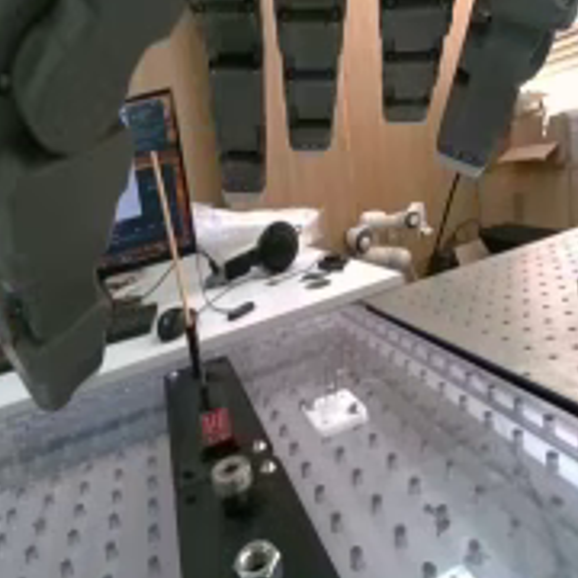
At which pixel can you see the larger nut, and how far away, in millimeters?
(258, 566), 195 millimeters

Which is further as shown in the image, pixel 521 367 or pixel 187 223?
pixel 187 223

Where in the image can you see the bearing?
(232, 476)

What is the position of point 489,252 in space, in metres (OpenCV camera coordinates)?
(1.192, -0.166, 2.635)

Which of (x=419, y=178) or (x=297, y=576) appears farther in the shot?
(x=419, y=178)

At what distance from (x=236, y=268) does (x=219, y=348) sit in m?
0.363

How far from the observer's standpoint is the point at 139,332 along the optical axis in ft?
2.997

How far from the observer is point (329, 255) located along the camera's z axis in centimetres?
110.9

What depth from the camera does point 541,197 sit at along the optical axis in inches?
113.52

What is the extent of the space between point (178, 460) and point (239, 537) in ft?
0.318

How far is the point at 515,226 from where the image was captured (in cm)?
257.8

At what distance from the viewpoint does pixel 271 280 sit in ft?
3.613

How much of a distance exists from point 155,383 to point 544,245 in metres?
0.552

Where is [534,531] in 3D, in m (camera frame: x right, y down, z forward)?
(0.116, 0.086, 0.211)

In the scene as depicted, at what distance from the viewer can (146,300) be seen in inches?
45.46

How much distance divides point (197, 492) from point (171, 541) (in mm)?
27

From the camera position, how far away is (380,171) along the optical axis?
306.6cm

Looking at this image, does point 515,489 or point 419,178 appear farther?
point 419,178

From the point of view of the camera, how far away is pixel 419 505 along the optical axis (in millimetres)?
239
